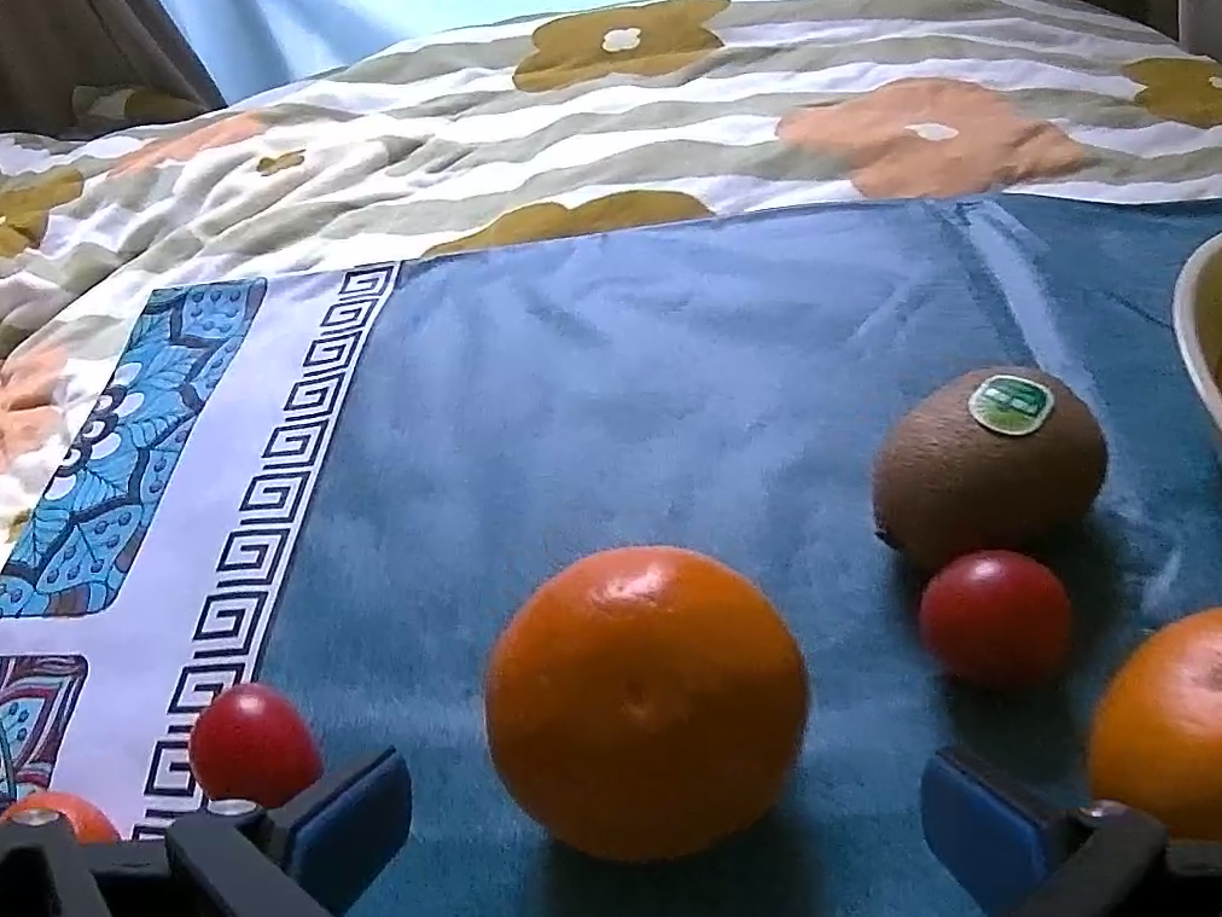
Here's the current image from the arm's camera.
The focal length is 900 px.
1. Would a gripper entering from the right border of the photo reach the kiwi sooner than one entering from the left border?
Yes.
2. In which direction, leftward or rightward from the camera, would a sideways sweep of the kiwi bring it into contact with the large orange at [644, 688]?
Leftward.
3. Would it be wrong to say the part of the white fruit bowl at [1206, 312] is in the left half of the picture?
Yes.
